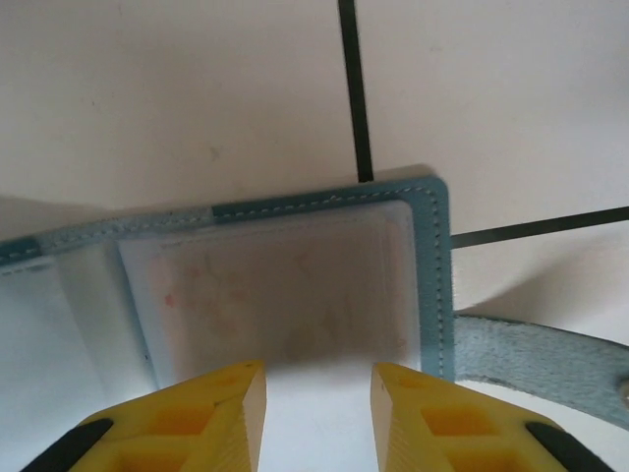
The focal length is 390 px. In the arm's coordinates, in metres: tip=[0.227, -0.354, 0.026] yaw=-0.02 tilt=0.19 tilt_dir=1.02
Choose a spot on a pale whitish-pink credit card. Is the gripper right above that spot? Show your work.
Pale whitish-pink credit card: at (286, 296)
Going straight down, the gripper lands at: (314, 358)
Offset right in the image ≈ -0.007 m
Offset up in the image ≈ 0.018 m
Image right, in the arm's axes = (cos(yaw), sin(yaw)) = (cos(-0.02), sin(-0.02)) = (1.000, -0.020)
Image up, in the arm's axes = (-sin(yaw), cos(yaw)) = (0.020, 1.000)
Move = offset right × image right + offset up × image up = -0.007 × (1.000, -0.020) + 0.018 × (0.020, 1.000) = (-0.007, 0.018) m
New position = tip + move = (0.227, -0.354) + (-0.007, 0.018) = (0.220, -0.336) m
Length of the move = √((-0.007)² + 0.018²) = 0.019 m
Lined up (within 0.02 m)? 0.019 < 0.02, so yes
